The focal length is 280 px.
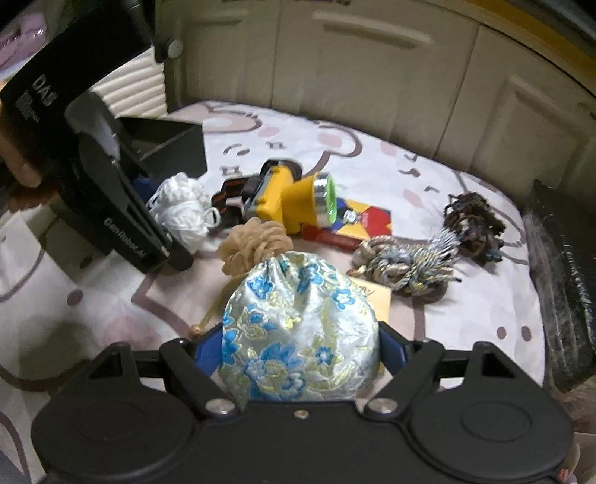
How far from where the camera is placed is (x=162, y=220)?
0.200m

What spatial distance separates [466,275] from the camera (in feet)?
0.897

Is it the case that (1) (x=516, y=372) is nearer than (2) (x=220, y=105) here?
Yes

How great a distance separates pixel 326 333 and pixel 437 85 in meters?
0.463

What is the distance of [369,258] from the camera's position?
0.249 m

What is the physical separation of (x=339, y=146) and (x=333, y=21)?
24.5cm

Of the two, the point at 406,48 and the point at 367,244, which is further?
the point at 406,48

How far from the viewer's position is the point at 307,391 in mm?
105

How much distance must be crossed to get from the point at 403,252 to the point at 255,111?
1.411ft

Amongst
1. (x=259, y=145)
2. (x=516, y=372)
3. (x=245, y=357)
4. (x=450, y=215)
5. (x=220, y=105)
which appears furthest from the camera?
(x=220, y=105)

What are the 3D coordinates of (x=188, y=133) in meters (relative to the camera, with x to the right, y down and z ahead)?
(-0.131, -0.143, 0.274)

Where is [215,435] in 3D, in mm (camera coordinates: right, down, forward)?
(-18, 36, 46)

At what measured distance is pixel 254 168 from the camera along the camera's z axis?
35.3 centimetres

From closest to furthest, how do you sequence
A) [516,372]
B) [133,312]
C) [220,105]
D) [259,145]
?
[516,372], [133,312], [259,145], [220,105]

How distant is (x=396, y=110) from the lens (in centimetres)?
43.0

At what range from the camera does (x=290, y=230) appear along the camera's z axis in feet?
0.869

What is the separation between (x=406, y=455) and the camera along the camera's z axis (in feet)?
0.132

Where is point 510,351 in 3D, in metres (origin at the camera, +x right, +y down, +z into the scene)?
(0.212, 0.095, 0.215)

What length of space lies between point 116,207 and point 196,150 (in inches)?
8.85

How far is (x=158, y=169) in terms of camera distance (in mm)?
257

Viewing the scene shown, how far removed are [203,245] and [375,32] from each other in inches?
17.21

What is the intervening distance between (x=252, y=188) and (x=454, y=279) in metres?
0.206

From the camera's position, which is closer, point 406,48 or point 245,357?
point 245,357
